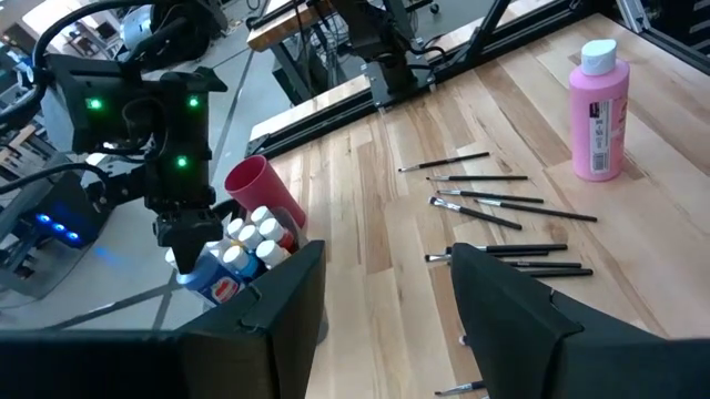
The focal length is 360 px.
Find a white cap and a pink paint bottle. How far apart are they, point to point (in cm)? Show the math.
White cap: pixel (600, 49), depth ≈ 32.7 cm
Pink paint bottle: pixel (600, 77), depth ≈ 33.6 cm
Offset across the image ≈ 2.3 cm
Depth offset = 33.6 - 32.7 = 0.9 cm
Distance = √(offset across the image² + depth offset²) = √(2.3² + 0.9²) = 2.5 cm
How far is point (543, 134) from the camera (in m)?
0.508
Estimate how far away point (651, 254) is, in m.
0.349
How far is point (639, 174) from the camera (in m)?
0.407
